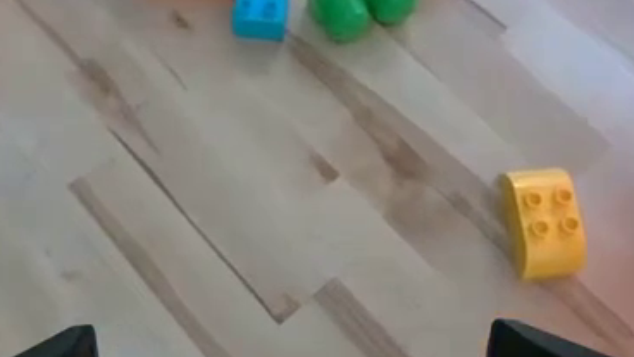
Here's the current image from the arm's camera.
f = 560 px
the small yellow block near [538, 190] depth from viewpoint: 30.6 centimetres
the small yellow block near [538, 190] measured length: 5.9 centimetres
